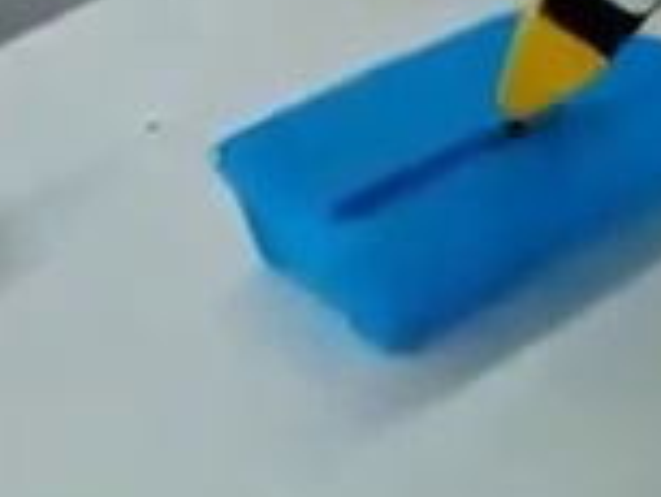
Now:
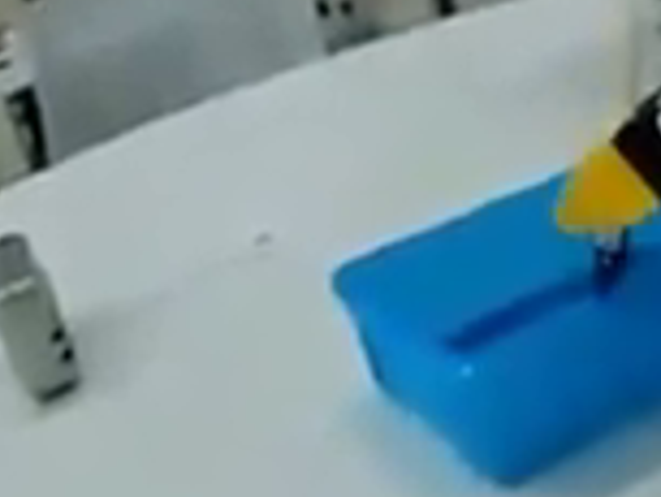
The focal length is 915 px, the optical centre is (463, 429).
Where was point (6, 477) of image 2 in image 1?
out of view
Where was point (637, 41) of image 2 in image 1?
out of view
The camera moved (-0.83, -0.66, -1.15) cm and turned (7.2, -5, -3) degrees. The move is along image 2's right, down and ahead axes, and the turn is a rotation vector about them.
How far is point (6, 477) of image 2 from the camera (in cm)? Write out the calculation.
Same point in image 1: out of view, so can't triangulate
Estimated depth: about 40.8 cm
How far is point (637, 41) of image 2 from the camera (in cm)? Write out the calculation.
Same point in image 1: out of view, so can't triangulate
Estimated depth: about 82.8 cm
